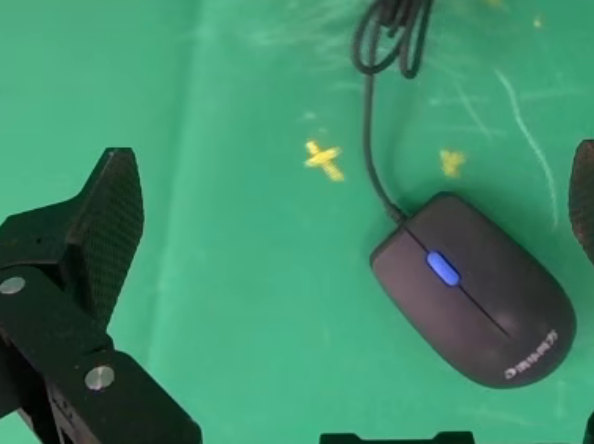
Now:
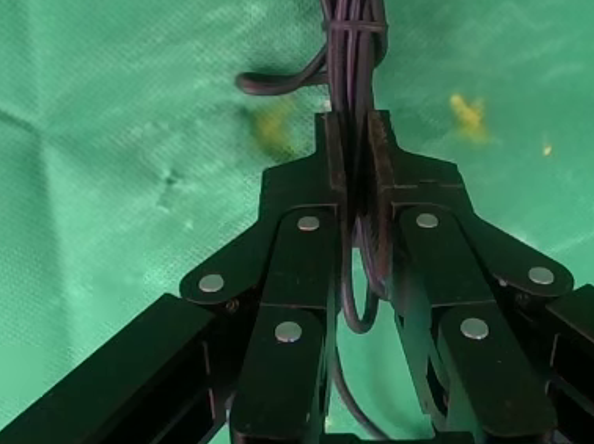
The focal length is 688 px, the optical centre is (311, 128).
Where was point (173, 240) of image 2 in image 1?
[280, 13]
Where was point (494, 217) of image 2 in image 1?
[490, 61]
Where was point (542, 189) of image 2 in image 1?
[527, 50]
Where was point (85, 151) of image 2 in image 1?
out of view
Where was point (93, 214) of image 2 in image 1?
out of view
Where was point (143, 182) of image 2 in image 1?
out of view
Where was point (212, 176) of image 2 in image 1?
out of view
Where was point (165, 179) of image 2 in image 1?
out of view
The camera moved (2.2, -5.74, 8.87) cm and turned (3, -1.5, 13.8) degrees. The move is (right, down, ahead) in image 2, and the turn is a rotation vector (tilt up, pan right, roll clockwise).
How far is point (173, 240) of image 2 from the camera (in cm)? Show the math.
Match in image 1: (280, 13)
Lens distortion: small
With the camera's turn undone = (280, 13) rotated by (-3, 1.5, -13.8) degrees = (276, 58)
Parallax in y = 58 - 240 = -182 px
Pixels from centre = 58 - 128 = -70 px
Depth = (focal length * move down - pixels from centre * move ahead) / parallax = (688 * (-5.74) - (-70) * 8.87) / (-182) = (-3949.12 - (-620.9)) / (-182) = -3328.22 / (-182) = 18.3 cm
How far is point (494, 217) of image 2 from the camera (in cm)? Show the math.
Match in image 1: (490, 61)
Lens distortion: small
With the camera's turn undone = (490, 61) rotated by (-3, 1.5, -13.8) degrees = (491, 54)
Parallax in y = 54 - 217 = -163 px
Pixels from centre = 54 - 128 = -74 px
Depth = (focal length * move down - pixels from centre * move ahead) / parallax = (688 * (-5.74) - (-74) * 8.87) / (-163) = (-3949.12 - (-656.38)) / (-163) = -3292.74 / (-163) = 20.2 cm
